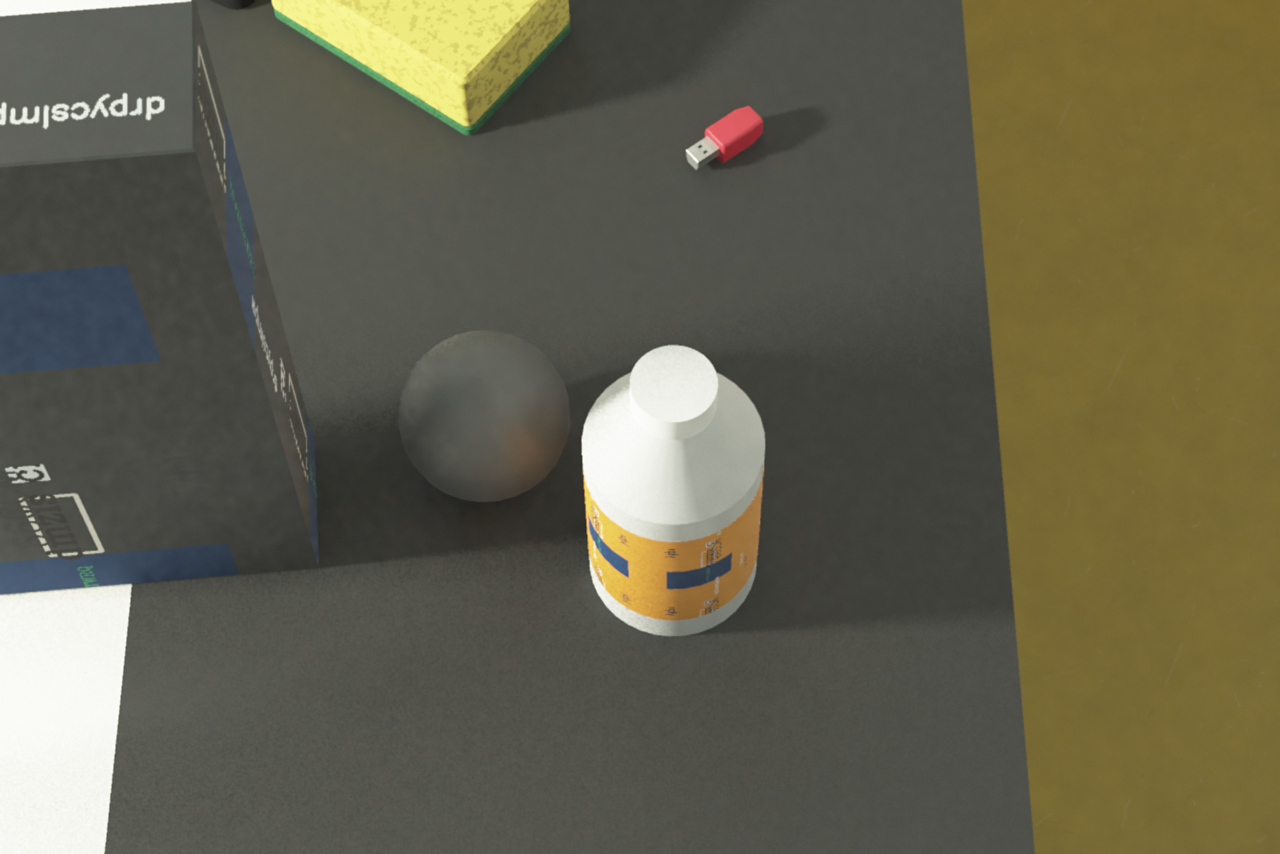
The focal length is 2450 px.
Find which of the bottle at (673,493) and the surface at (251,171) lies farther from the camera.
Depth comparison of the bottle at (673,493) and the surface at (251,171): the farther is the surface at (251,171).
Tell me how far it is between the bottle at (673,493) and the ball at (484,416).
As the crow flies, the bottle at (673,493) to the ball at (484,416) is 10.0cm.
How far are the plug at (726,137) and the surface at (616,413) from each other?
The surface at (616,413) lies at a distance from the plug at (726,137) of about 21.9cm.
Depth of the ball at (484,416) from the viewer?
From the viewpoint of this photo, the ball at (484,416) is 91.9cm away.
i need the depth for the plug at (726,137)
The distance between the camera and the plug at (726,137) comes out to 103.8cm.
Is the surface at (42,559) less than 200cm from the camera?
Yes
